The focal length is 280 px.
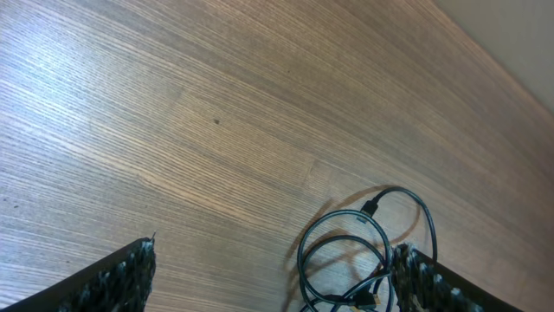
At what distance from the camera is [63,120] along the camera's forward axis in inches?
9.51

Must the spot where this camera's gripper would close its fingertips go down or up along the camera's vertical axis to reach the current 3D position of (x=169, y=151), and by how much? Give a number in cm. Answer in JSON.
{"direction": "up", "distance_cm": 3.9}

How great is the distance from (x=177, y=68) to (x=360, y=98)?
219mm

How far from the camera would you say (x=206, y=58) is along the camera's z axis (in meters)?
0.285

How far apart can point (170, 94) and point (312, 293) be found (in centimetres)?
26.7

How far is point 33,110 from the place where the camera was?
0.234m

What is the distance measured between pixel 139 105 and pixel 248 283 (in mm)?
215

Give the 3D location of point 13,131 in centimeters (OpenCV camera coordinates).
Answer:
(-21.8, -2.1, 22.9)

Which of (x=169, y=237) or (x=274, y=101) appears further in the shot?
(x=274, y=101)

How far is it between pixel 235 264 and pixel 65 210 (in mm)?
167

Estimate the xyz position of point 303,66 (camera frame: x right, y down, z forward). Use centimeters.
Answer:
(2.9, -10.5, 32.6)

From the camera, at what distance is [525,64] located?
1.459ft

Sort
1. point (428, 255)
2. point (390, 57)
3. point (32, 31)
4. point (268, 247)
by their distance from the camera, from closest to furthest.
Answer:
point (32, 31) → point (268, 247) → point (390, 57) → point (428, 255)

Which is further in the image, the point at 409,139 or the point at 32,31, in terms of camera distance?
the point at 409,139

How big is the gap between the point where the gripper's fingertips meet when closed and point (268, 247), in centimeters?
22.8

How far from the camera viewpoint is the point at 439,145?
1.338 feet

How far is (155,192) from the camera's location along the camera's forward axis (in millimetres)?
270

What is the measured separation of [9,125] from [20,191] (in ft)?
0.182

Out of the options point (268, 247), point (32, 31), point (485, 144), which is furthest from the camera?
point (485, 144)

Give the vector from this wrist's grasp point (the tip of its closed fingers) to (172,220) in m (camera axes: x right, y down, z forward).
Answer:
(-0.103, 0.029, 0.181)

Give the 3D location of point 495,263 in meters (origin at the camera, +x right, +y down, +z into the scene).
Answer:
(0.361, 0.178, 0.461)

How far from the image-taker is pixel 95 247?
252 mm

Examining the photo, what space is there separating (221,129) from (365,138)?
18.4 centimetres

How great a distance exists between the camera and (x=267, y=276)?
12.32 inches

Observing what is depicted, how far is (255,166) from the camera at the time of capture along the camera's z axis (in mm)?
306

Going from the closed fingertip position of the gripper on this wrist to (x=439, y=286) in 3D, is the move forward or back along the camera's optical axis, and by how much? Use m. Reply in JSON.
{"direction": "back", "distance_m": 0.024}

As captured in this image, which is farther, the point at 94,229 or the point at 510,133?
the point at 510,133
